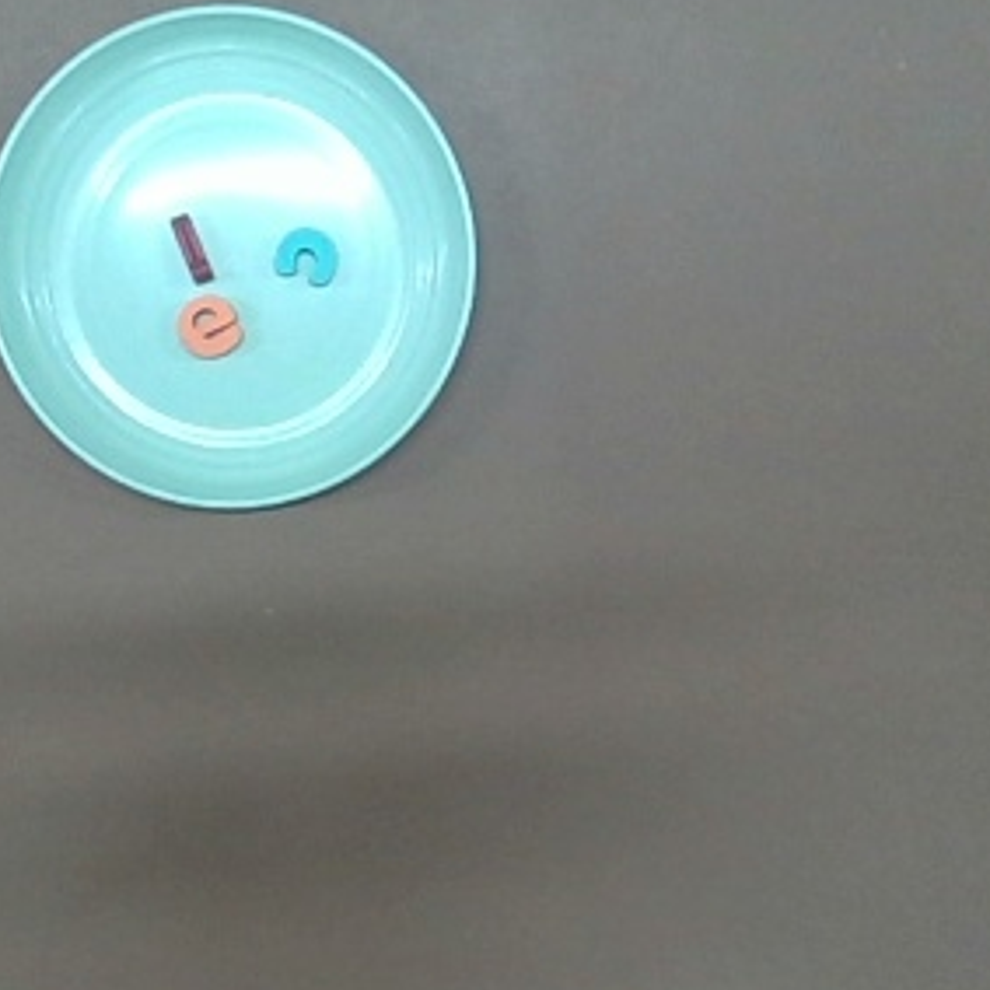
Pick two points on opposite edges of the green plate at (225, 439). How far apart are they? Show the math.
Real size ~ 19.7 cm
Edge pixels: (229, 8), (229, 508)
Size in pixels = 508 - 8 = 500 px
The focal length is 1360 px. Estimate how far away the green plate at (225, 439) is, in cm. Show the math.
Distance from the camera = focal length * real size / size in pixels = 1360 * 19.7 / 500 = 53.6 cm
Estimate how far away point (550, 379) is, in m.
0.575
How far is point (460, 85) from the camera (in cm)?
55.5
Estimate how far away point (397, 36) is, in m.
0.551
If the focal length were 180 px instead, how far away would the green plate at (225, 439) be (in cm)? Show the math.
Distance from the camera = focal length * real size / size in pixels = 180 * 19.7 / 500 = 7.1 cm
